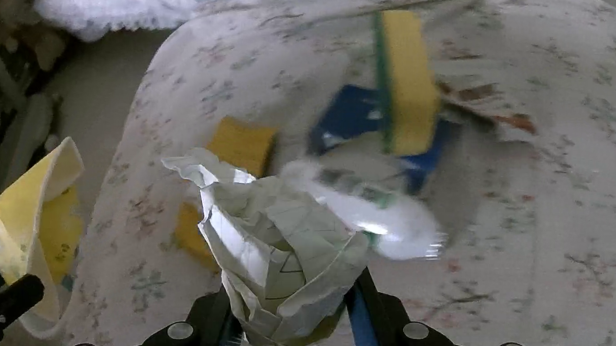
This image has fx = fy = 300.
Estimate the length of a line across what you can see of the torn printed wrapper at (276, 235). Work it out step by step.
Real span ≈ 4.3 cm
Opposite edges: (217, 263), (330, 211)
Span in the image = sqrt((330 - 217)^2 + (263 - 211)^2) = 124 px
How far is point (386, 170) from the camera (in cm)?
20.5
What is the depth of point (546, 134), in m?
0.180
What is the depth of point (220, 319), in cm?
7.9
